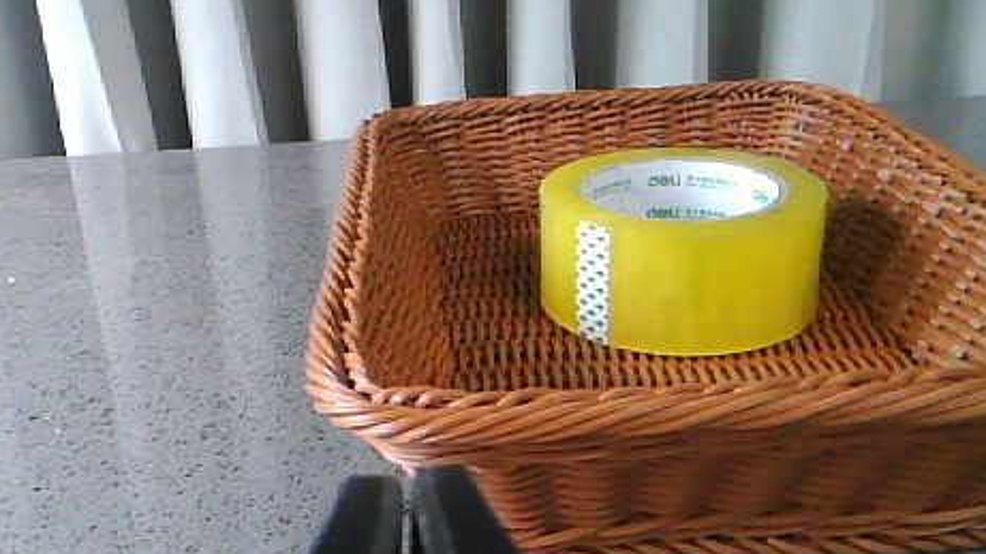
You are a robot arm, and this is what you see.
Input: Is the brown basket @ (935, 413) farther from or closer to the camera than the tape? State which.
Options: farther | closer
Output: closer
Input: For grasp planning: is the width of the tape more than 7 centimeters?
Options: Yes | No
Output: Yes
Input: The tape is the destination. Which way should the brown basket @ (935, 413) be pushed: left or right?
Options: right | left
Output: left
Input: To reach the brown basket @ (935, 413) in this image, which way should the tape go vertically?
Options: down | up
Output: down
